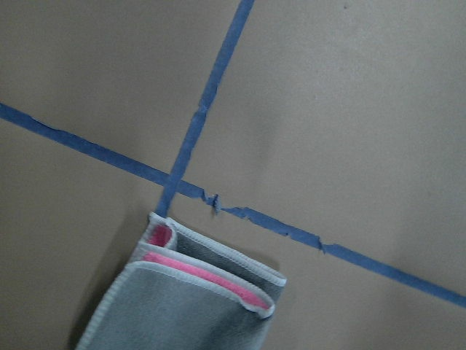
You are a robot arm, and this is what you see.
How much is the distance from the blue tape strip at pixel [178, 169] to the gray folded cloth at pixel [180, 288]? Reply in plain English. Going straight from the blue tape strip at pixel [178, 169] to the gray folded cloth at pixel [180, 288] covers 8.9 cm.
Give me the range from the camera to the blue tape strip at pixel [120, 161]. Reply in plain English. Seen from the camera, the blue tape strip at pixel [120, 161] lies at a depth of 25.9 cm.
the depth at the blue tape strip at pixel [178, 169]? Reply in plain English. Seen from the camera, the blue tape strip at pixel [178, 169] lies at a depth of 26.5 cm.
